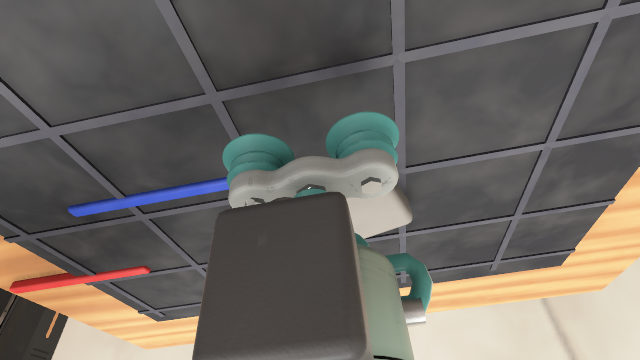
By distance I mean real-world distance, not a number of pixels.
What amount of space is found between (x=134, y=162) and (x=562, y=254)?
0.420 metres

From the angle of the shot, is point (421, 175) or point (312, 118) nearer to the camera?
point (312, 118)

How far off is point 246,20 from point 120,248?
243 mm

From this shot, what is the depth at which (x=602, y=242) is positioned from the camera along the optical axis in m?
0.366

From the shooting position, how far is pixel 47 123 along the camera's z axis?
191mm

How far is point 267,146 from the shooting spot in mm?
146

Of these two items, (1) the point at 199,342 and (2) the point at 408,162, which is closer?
(1) the point at 199,342

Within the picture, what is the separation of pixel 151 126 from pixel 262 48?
3.32 inches

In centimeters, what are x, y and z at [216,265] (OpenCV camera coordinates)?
(-2.2, 1.8, 7.0)

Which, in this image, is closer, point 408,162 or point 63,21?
point 63,21

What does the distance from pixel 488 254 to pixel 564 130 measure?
0.173 m

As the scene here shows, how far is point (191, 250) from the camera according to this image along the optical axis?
12.19 inches

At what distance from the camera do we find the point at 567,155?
9.53 inches

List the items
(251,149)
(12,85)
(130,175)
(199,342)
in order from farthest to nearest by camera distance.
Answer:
(130,175) > (12,85) > (251,149) > (199,342)

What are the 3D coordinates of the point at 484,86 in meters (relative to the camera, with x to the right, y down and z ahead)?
(0.093, -0.053, 0.192)

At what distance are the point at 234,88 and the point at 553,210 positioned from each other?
0.283m

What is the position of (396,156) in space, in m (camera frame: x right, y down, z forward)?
(0.032, -0.010, 0.140)

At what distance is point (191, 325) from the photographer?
483 millimetres

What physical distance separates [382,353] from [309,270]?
3.2cm

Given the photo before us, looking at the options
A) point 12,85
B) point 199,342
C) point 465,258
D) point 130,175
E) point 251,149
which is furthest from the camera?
point 465,258

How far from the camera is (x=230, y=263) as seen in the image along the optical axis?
0.230 feet

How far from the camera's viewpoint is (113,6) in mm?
147

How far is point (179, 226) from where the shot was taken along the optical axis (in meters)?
0.279
